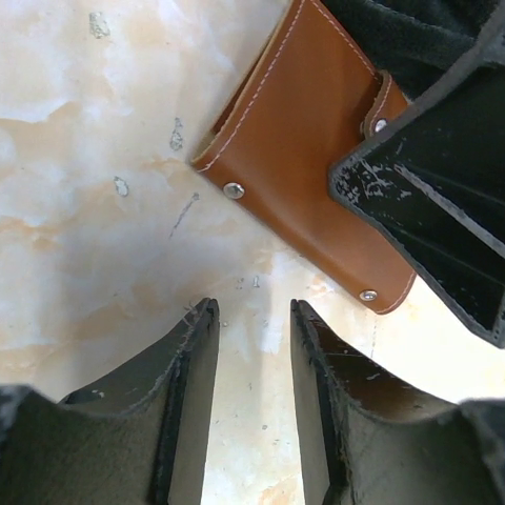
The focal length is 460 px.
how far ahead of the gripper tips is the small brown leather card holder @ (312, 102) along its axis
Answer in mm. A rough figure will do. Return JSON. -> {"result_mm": 61}
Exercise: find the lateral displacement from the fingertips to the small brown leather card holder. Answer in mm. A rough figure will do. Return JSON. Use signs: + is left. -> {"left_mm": -22}
